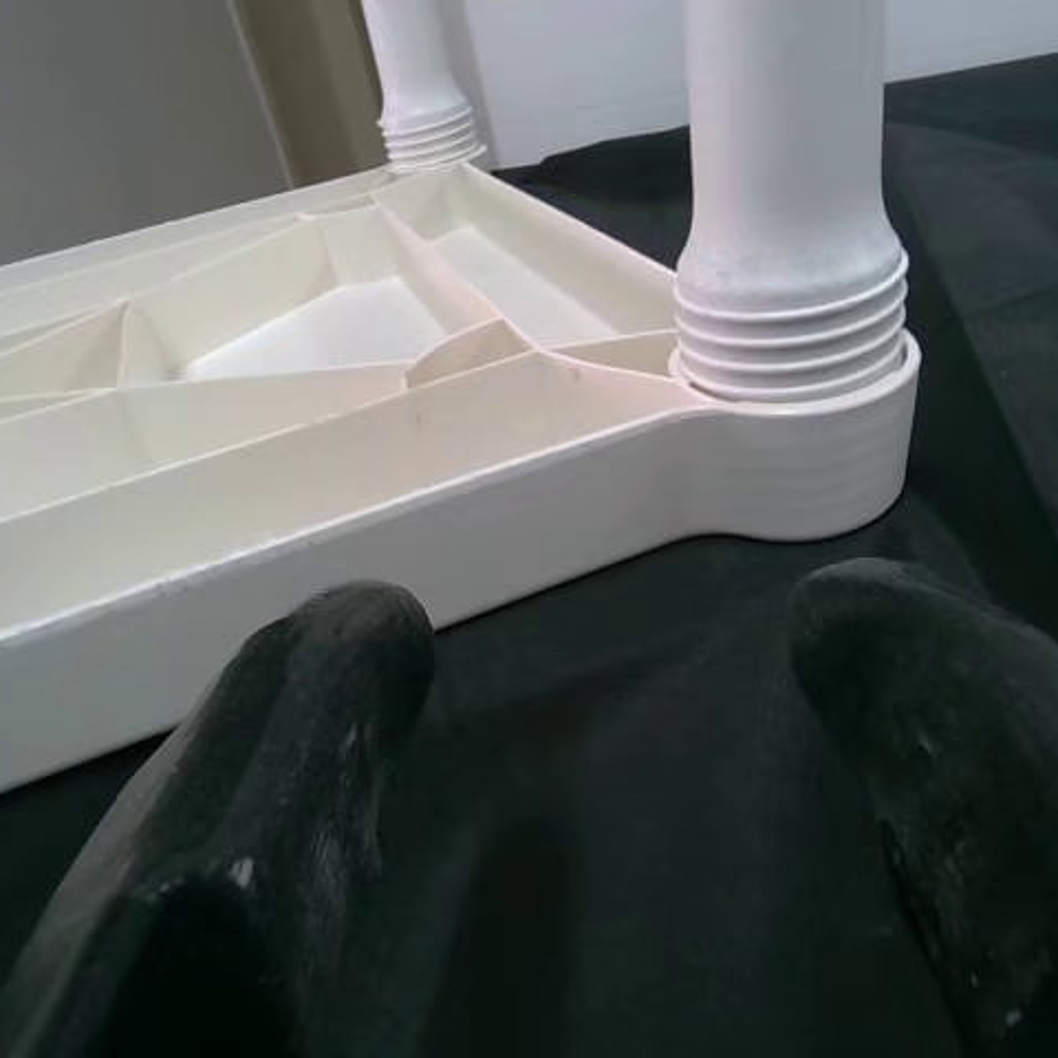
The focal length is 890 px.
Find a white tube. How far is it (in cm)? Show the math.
Pixel: (792, 292)
Edges: (695, 200), (882, 200)
Span in the image = 882 - 695 = 187 px
Physical span ≈ 3.3 cm
Distance from the camera = focal length · physical span / span in the image = 890 · 3.3 / 187 = 15.7 cm
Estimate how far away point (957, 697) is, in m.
0.071
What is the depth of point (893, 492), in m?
0.172
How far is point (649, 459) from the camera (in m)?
0.169
